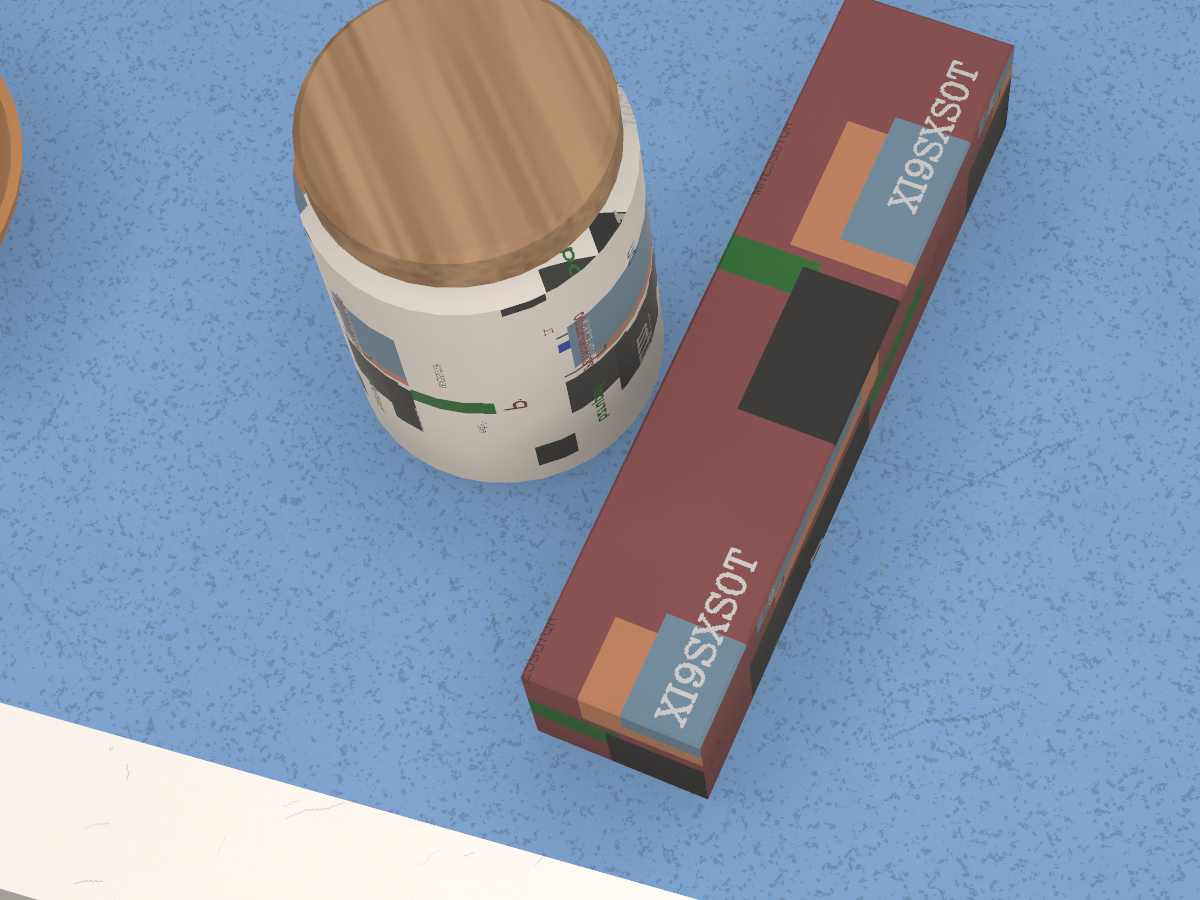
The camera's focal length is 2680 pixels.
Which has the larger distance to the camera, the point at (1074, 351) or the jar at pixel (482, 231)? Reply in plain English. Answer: The point at (1074, 351) is further away.
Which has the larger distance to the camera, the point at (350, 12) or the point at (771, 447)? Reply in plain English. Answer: The point at (350, 12) is further away.
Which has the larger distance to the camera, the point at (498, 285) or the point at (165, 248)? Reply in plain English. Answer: The point at (165, 248) is further away.
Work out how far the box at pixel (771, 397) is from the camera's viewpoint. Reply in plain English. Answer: About 25.6 in.
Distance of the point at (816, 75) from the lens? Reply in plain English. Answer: Somewhere near 27.0 in.
